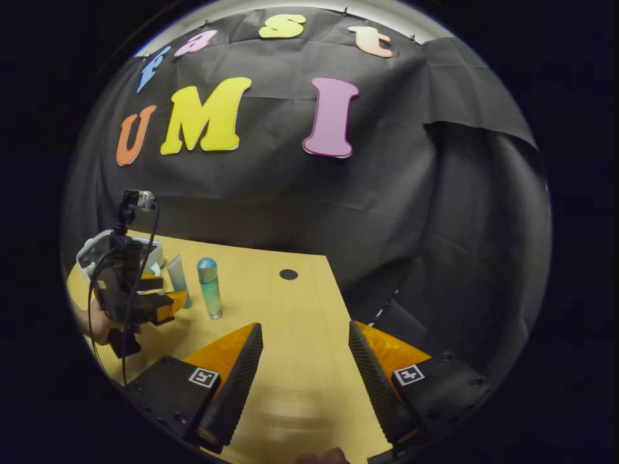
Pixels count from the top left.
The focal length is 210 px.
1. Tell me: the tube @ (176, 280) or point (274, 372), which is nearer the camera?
point (274, 372)
